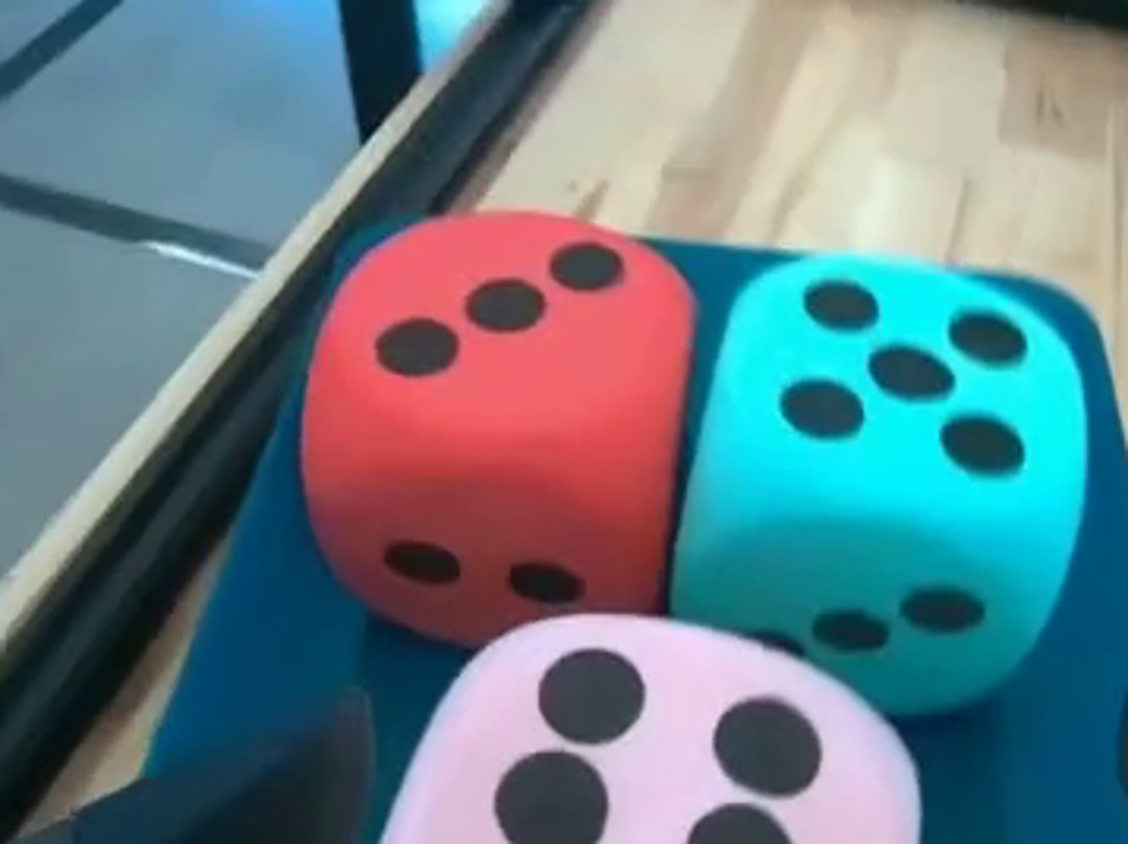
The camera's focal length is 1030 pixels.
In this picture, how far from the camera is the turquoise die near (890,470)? Its depth is about 198 mm.
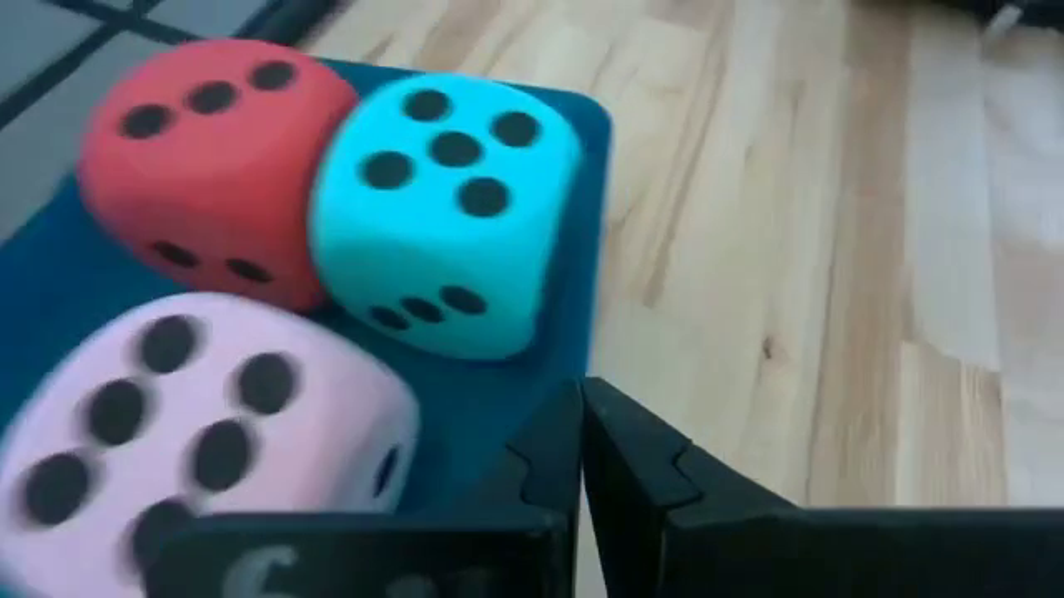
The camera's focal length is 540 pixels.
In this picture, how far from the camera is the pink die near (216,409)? Its depth is about 131 mm.
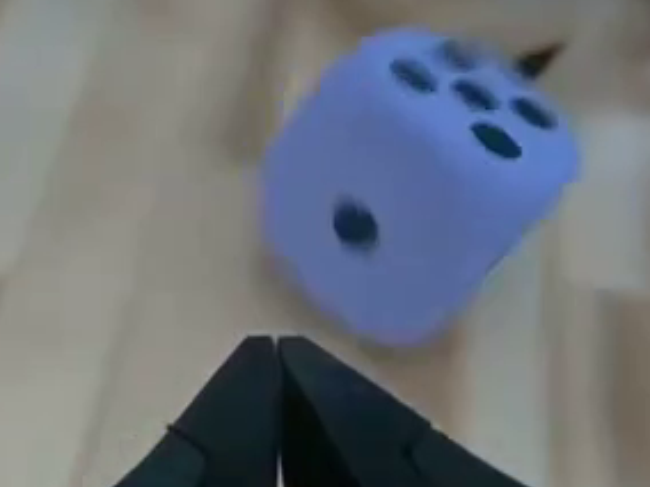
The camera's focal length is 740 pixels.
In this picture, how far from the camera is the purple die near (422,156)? Its depth is about 227 mm.
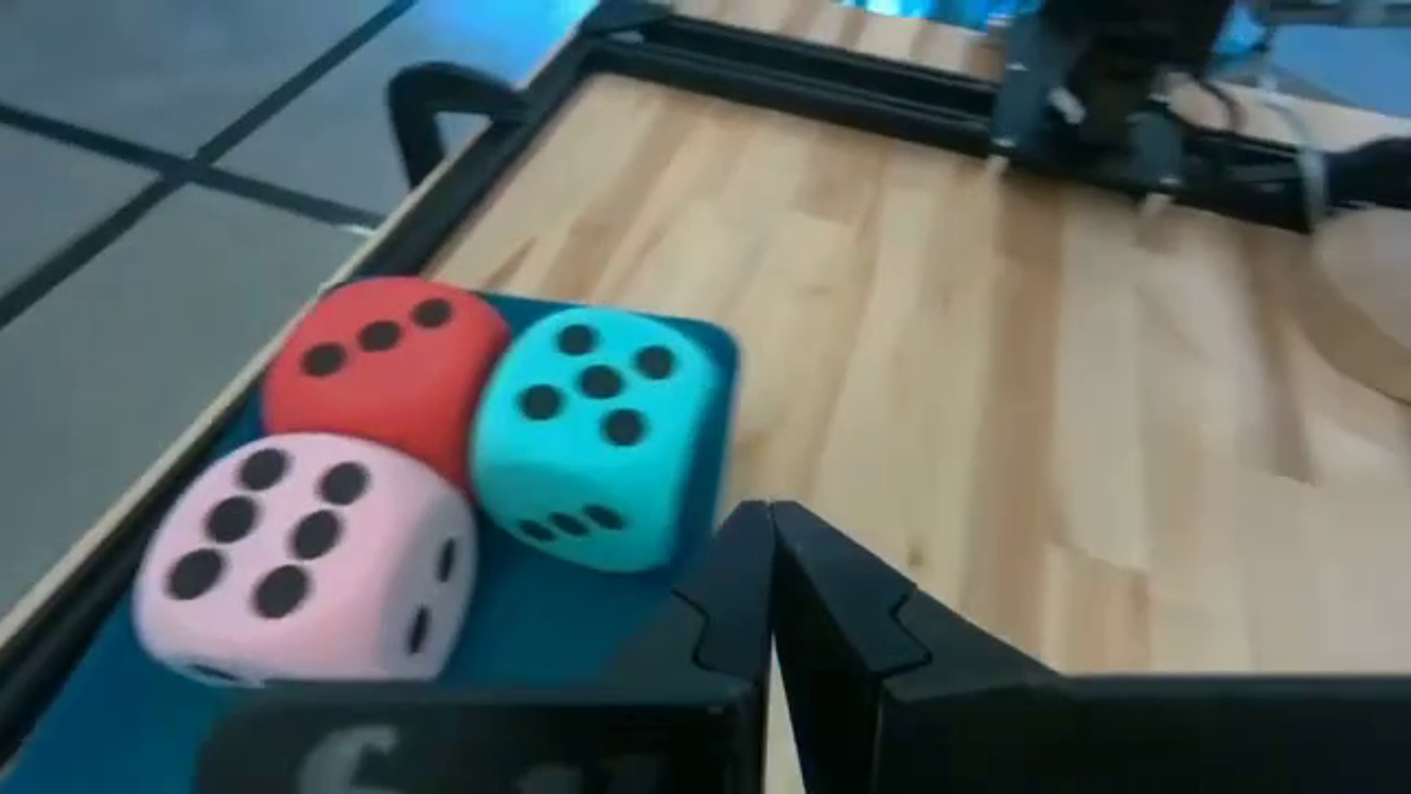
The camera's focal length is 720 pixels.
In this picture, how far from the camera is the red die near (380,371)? Its depth is about 263 mm.
